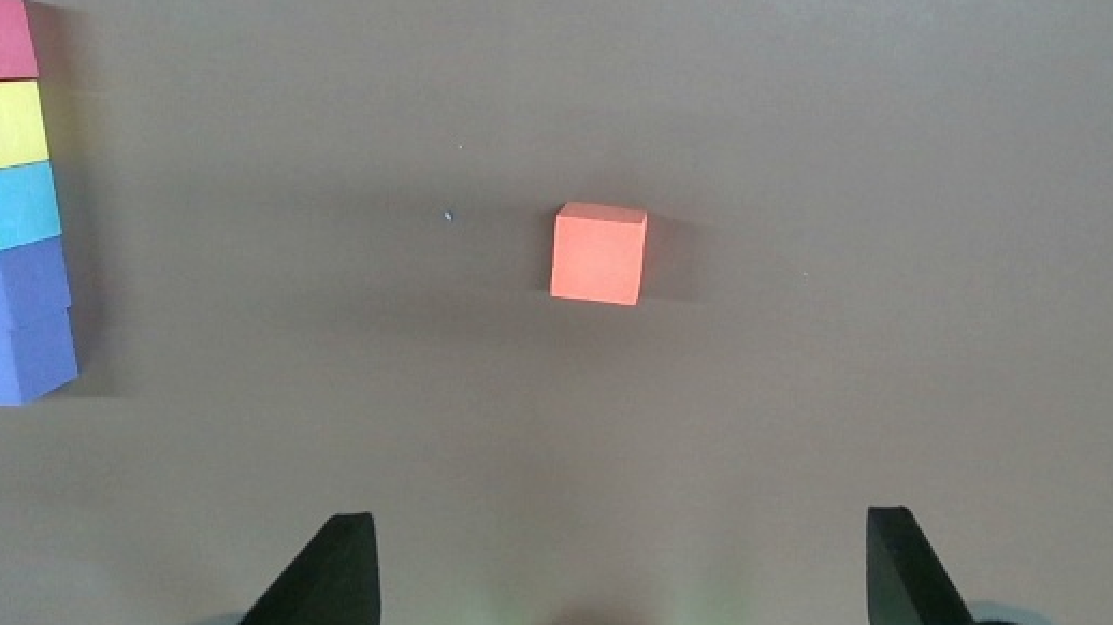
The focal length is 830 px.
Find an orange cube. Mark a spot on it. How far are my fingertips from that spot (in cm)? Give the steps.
Where the fingertips would meet: at (622, 525), depth ≈ 16.4 cm
Orange cube: at (598, 239), depth ≈ 59.0 cm
Forward = object depth - fingertip depth = 59.0 - 16.4 = 42.6 cm
Right of the fingertips ≈ -4.5 cm
Down from the fingertips ≈ -4.8 cm
Straight-line distance = sqrt(forward^2 + right^2 + down^2) = sqrt(42.6^2 + (-4.5)^2 + (-4.8)^2) = 43.1 cm
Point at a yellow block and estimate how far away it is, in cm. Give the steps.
Position in the image: (16, 138)
Edges: (17, 82), (17, 164)
Size in the image = 164 - 82 = 82 px
Real size ≈ 6.1 cm
Depth = focal length * real size / size in the image = 830 * 6.1 / 82 = 61.7 cm
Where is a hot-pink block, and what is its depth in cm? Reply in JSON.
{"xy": [11, 59], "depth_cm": 61.3}
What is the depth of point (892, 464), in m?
0.682
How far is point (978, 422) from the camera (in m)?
0.672
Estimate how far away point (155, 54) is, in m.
0.630
